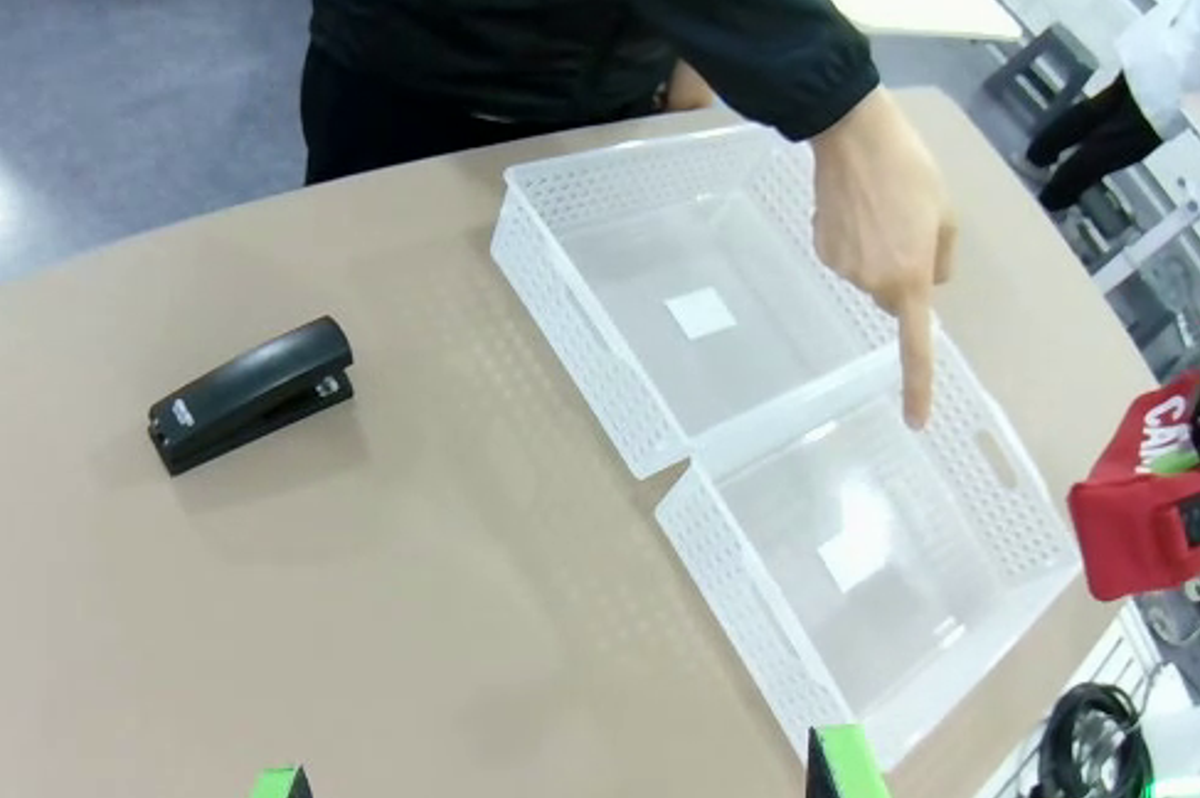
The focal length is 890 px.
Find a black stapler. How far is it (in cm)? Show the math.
Location: (291, 378)
Endpoints: (151, 439), (351, 350)
Size in pixels = √((351 - 151)² + (439 - 350)²) = 219 px
Physical size ≈ 11.9 cm
Distance = focal length · physical size / size in pixels = 890 · 11.9 / 219 = 48.4 cm
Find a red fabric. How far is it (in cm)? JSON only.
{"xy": [1137, 550], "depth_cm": 40.1}
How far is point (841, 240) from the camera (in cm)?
44.8
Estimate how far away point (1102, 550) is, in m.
0.421
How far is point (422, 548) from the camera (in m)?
0.505
